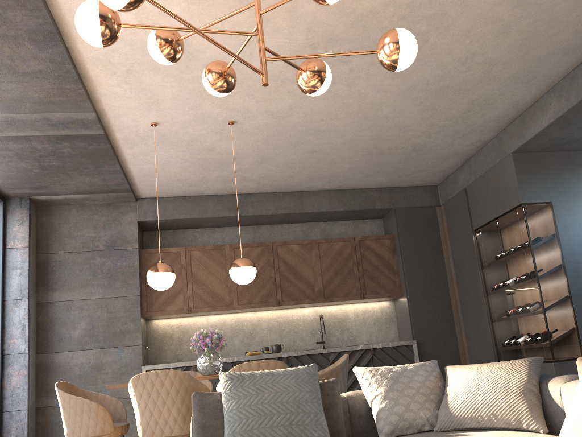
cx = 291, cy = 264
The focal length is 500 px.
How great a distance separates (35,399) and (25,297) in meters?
1.18

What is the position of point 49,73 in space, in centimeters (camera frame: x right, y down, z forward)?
(-175, -138, 363)

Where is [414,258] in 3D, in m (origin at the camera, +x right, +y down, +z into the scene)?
(1.66, -0.08, 6.73)

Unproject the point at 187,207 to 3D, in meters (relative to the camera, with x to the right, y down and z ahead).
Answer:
(-1.33, -0.73, 6.45)

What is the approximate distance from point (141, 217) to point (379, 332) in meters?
3.54

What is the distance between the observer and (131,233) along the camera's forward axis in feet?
20.6

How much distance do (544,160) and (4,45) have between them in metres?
5.04

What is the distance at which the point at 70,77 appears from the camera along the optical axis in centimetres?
369

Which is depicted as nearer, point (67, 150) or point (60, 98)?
point (60, 98)

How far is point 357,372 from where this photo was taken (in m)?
2.84

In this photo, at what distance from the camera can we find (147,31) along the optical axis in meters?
3.36

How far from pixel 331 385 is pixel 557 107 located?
359 cm

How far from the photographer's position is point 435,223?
6.88 meters

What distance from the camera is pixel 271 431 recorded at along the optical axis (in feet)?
7.67

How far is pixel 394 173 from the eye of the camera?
6.43 meters

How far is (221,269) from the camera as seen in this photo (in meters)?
6.49

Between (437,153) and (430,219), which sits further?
(430,219)

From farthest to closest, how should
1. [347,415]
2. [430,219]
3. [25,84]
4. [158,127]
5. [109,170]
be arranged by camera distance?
[430,219] → [109,170] → [158,127] → [25,84] → [347,415]

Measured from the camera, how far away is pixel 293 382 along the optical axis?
8.33 ft

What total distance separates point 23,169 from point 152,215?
1.61 m

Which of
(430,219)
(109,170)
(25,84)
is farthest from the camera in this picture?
(430,219)

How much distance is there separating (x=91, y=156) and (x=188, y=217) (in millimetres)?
1648

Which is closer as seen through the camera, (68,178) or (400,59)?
(400,59)
